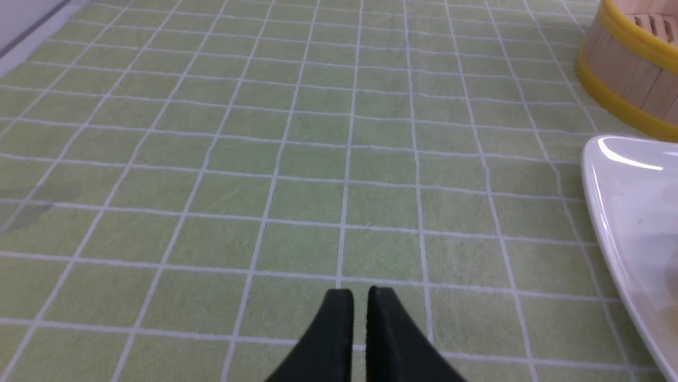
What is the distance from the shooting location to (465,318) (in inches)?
9.80

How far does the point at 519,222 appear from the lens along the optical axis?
0.302 metres

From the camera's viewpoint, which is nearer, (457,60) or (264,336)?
(264,336)

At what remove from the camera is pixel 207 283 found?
25.7cm

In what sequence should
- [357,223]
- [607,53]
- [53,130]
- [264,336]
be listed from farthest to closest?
[607,53] > [53,130] > [357,223] > [264,336]

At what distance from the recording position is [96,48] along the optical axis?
0.436m

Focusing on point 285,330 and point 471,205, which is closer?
point 285,330

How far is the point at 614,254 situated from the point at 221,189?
23.4cm

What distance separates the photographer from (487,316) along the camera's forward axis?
0.250 meters

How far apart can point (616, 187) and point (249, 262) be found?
0.243m

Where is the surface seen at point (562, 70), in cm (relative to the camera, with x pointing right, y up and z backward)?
(20.7, 11.9, -45.2)

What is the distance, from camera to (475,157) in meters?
0.348

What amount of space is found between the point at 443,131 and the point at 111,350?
26.7cm

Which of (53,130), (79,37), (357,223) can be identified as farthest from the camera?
(79,37)

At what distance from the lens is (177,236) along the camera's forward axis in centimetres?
28.0

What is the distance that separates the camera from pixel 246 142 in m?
0.348

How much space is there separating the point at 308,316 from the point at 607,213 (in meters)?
0.200

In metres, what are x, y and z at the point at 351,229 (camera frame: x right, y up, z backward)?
(0.006, -0.020, -0.291)

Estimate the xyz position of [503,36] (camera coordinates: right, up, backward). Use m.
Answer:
(0.168, 0.167, -0.499)

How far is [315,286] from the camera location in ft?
0.849

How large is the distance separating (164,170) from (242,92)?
108 mm

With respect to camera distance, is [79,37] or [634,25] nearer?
[634,25]

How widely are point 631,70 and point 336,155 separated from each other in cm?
24.6
